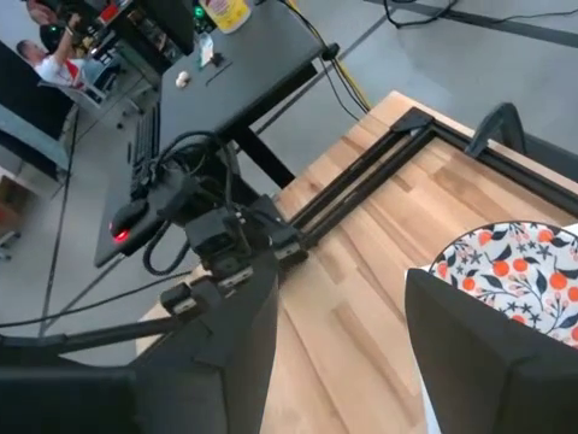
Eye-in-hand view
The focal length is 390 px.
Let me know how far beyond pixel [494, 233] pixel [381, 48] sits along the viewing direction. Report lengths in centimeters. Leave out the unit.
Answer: 234
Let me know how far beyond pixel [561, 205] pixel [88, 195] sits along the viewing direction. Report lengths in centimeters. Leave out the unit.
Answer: 367
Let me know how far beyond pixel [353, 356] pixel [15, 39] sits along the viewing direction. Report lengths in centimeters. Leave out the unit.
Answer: 426
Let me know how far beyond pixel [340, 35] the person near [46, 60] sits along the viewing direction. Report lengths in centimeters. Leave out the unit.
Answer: 161
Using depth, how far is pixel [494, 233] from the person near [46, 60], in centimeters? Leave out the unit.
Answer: 564
